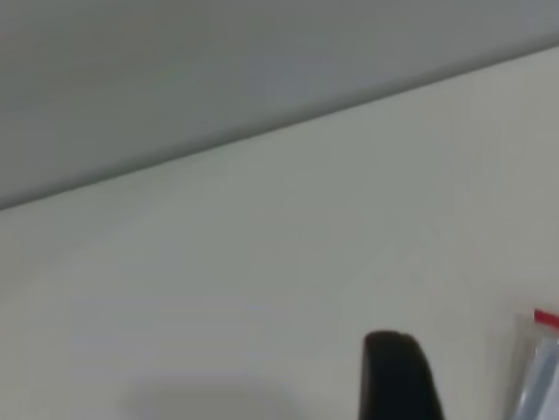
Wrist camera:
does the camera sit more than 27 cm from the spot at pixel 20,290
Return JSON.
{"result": true}
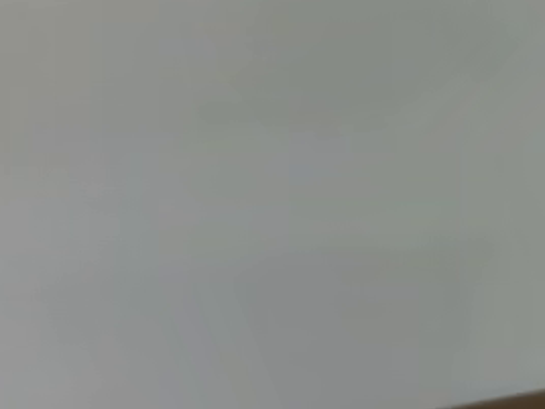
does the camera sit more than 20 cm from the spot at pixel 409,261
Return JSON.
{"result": true}
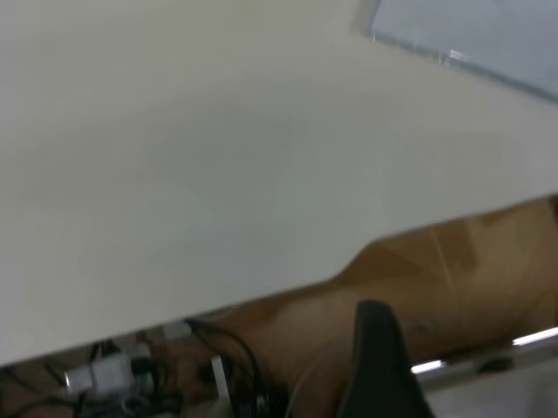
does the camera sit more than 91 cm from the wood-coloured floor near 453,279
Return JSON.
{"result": true}
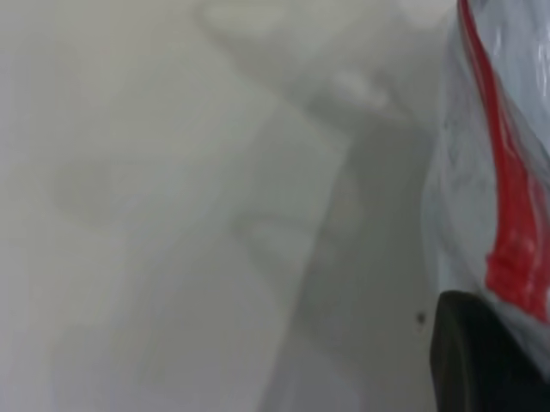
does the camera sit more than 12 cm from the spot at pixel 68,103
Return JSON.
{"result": true}
